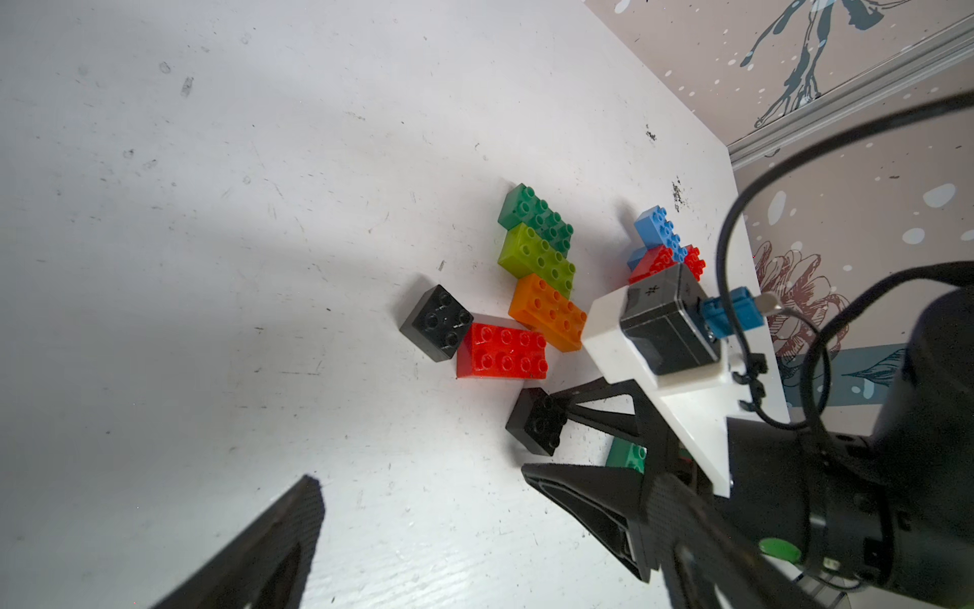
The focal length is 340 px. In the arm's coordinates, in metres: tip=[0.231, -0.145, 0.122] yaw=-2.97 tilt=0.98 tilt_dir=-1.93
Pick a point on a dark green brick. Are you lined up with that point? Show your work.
Dark green brick: at (535, 211)
Going straight down, the gripper lands at: (358, 460)
Gap right in the picture ≈ 0.116 m
Gap up in the picture ≈ 0.170 m
Picture right, in the arm's axes = (cos(yaw), sin(yaw)) = (cos(-2.97), sin(-2.97)) = (-0.985, -0.171)
Picture up, in the arm's axes = (-sin(yaw), cos(yaw)) = (0.171, -0.985)
Move = gap right · picture right + gap up · picture up = 0.116 · (-0.985, -0.171) + 0.170 · (0.171, -0.985) = (-0.085, -0.187) m
Target = tip + move = (0.231, -0.145) + (-0.085, -0.187) = (0.146, -0.332) m
Distance to move = √((-0.085)² + (-0.187)²) = 0.205 m
Lined up (within 0.02 m)? 0.205 ≥ 0.02, so no
